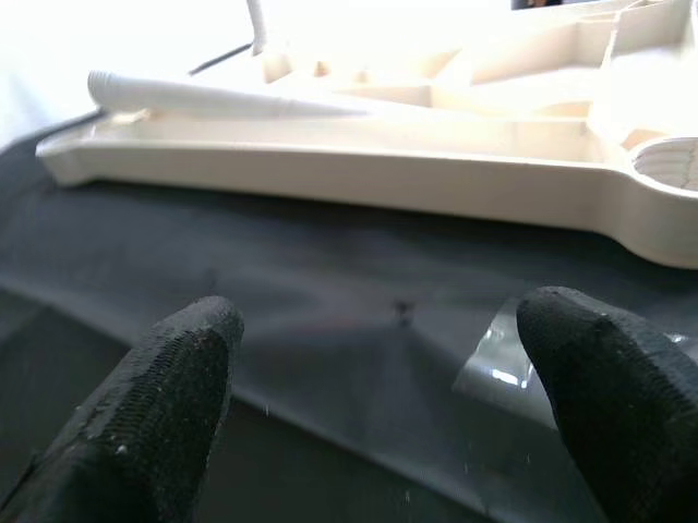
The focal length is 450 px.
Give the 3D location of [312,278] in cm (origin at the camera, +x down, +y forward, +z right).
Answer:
(0.9, 24.4, -2.3)

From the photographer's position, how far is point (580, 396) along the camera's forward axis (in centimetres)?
7.8

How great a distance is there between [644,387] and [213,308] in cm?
7.5

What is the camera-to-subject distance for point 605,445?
0.07 m

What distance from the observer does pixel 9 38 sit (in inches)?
19.82

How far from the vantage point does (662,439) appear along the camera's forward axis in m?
0.06

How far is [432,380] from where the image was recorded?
175 mm

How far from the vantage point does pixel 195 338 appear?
0.08 m

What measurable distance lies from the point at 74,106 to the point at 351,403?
0.60 metres

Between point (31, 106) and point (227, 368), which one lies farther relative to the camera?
point (31, 106)

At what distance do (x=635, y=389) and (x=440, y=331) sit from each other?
128mm

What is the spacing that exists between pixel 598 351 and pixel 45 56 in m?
0.68

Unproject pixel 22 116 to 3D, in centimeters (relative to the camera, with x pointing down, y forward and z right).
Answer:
(-17.6, 52.6, -39.9)

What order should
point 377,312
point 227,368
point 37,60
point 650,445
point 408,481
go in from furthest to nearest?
point 37,60, point 377,312, point 408,481, point 227,368, point 650,445

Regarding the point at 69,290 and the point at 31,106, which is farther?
the point at 31,106

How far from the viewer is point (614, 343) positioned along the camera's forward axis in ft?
0.23

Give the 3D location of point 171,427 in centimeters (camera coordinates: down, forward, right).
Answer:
(2.4, 6.4, -2.7)

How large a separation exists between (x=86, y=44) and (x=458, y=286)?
61.1cm

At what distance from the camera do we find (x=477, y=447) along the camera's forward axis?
15.1cm

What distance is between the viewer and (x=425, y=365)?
0.18 metres

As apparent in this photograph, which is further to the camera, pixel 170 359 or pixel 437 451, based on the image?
pixel 437 451

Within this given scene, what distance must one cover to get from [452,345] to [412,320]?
0.93 inches

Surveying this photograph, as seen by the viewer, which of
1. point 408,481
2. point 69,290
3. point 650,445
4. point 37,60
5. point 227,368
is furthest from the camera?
point 37,60
